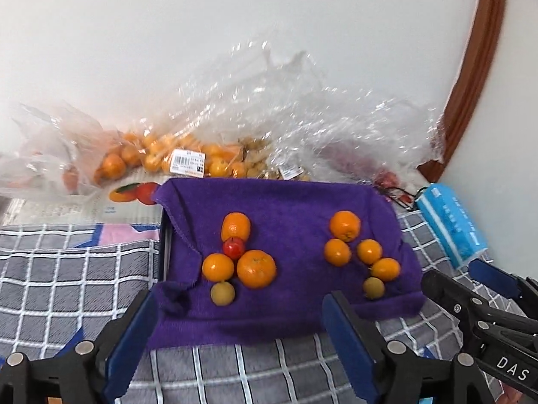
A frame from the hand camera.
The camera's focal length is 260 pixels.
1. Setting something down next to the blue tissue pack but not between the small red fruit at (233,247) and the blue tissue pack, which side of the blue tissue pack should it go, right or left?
right
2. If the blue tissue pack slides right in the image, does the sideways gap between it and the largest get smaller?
no
